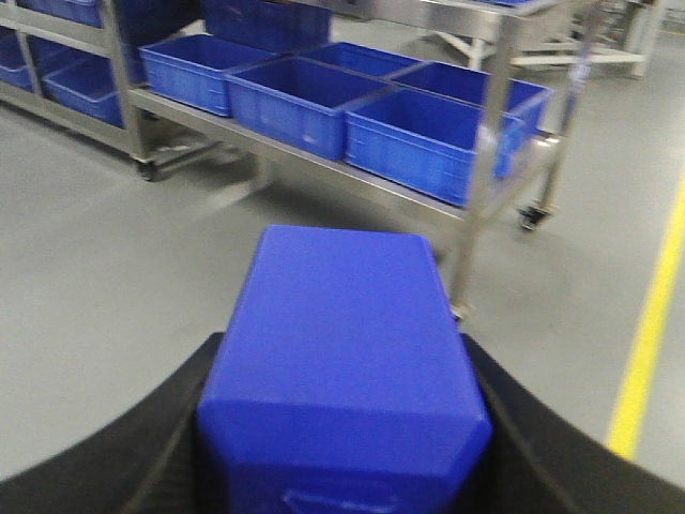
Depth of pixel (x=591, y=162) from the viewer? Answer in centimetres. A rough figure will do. 259 cm.
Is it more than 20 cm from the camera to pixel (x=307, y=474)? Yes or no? No.
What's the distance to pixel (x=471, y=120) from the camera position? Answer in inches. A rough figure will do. 63 in.
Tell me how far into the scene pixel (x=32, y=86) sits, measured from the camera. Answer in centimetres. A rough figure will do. 253 cm.
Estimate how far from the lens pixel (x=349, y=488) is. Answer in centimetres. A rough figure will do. 9 cm.
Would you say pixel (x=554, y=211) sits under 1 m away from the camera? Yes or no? No.
